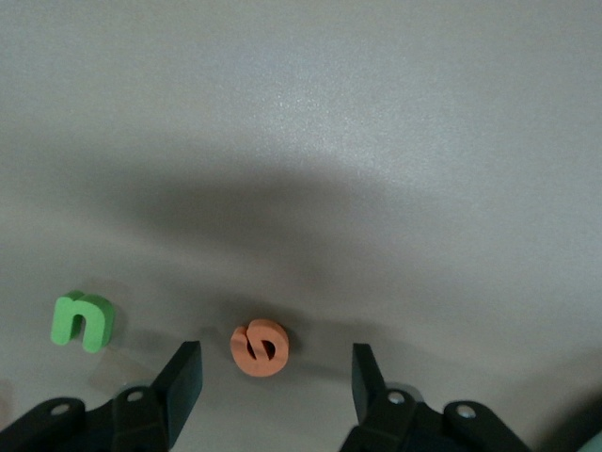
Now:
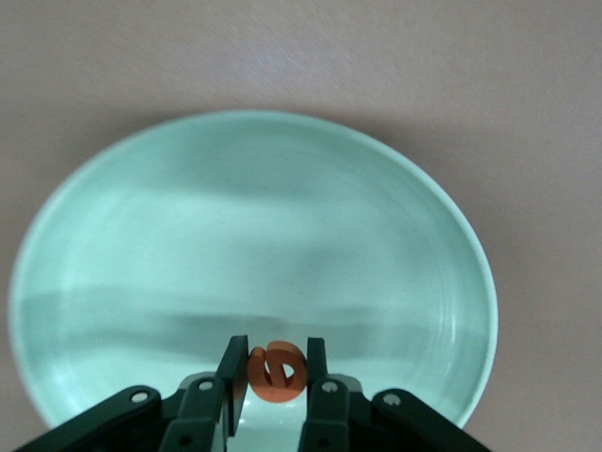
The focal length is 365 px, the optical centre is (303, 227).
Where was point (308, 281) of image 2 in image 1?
out of view
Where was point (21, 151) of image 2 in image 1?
[555, 345]
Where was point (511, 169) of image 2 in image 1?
out of view
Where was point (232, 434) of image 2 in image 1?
on the gripper
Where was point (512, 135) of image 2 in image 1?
out of view
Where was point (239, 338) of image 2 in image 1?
on the gripper
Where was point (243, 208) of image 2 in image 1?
out of view
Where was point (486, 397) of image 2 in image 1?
out of view
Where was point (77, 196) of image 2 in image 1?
out of view
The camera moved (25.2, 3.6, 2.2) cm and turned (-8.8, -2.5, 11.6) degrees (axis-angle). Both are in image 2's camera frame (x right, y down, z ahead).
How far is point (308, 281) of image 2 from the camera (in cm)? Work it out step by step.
In image 1: out of view, so can't triangulate
Estimated depth ≈ 16.6 cm
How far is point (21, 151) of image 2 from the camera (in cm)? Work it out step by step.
In image 1: (555, 345)
Lens distortion: small
Corrected for the turn = (555, 345) rotated by (8.8, 2.5, -11.6) degrees = (585, 235)
Parallax in x = 585 − 21 = 564 px
Pixels from centre = 585 − 303 = 282 px
Depth = (focal length × move right − pixels from centre × move ahead) ÷ parallax = (365 × 25.2 − 282 × 2.2) ÷ 564 = (9198 − 620.4) ÷ 564 = 8577.6 ÷ 564 = 15.2 cm
